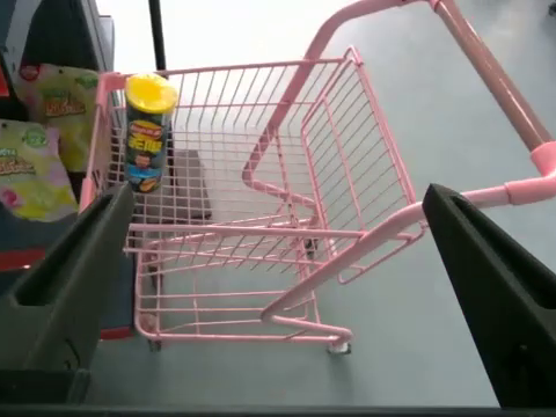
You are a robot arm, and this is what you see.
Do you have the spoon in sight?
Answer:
No.
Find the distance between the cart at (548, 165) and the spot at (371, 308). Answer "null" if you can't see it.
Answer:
Approximately 888 mm.
